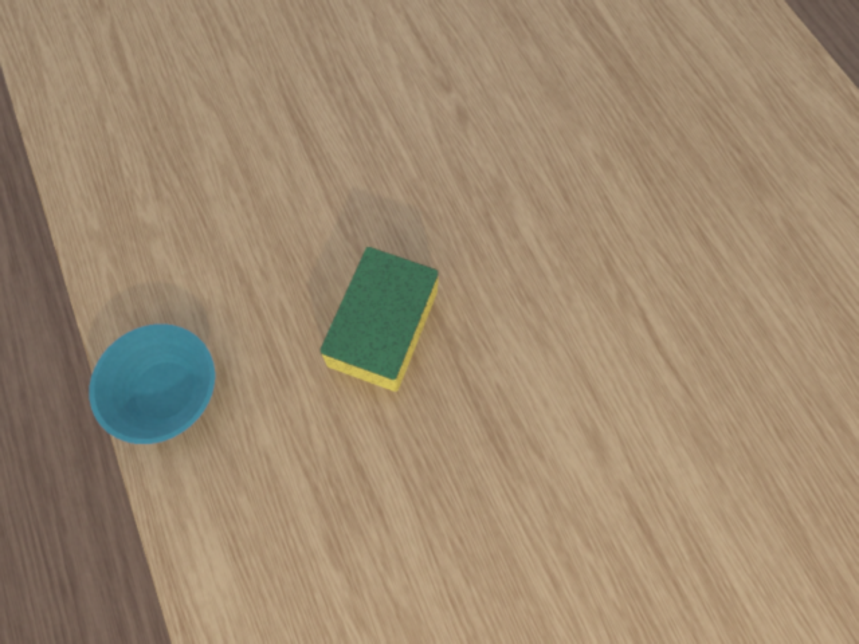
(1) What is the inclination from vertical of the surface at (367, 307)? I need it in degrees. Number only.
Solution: 90
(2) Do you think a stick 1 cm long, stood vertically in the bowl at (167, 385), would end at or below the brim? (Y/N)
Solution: Y
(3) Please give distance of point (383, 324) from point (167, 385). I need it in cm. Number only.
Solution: 17
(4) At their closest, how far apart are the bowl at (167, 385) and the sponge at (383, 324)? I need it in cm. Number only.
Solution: 8
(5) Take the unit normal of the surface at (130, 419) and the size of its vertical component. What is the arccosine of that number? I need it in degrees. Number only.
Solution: 49
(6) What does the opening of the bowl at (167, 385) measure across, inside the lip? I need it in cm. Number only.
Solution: 8
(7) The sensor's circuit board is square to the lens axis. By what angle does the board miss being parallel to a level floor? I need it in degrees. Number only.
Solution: 20
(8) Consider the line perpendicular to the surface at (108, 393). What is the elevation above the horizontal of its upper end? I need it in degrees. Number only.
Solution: 40
